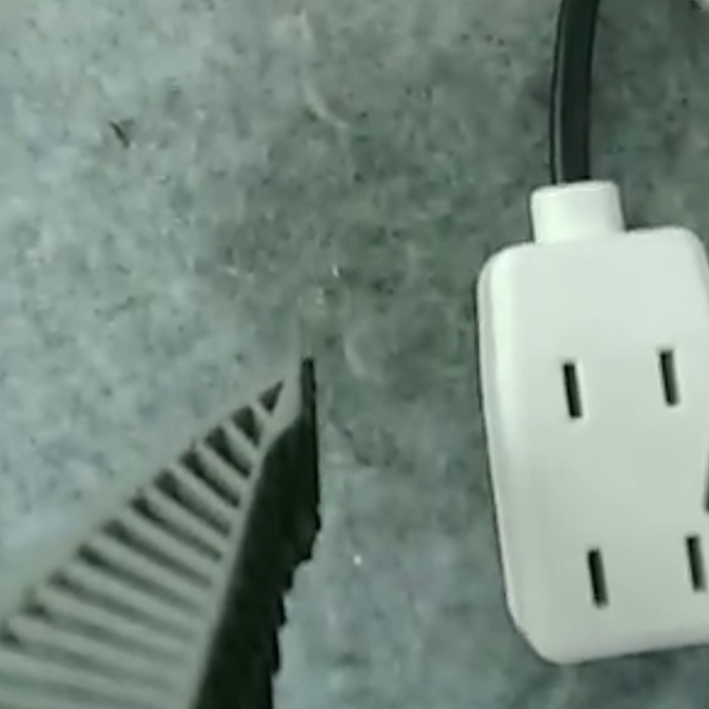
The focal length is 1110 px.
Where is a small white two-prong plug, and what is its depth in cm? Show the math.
Position in the image: (605, 353)
Edges: (588, 183), (636, 650)
Size in the image = sqrt((636 - 588)**2 + (650 - 183)**2) = 469 px
Physical size ~ 4.8 cm
Distance = focal length * physical size / size in the image = 1110 * 4.8 / 469 = 11.4 cm
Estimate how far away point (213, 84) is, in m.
0.120
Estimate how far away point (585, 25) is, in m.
0.122
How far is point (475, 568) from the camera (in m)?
0.126
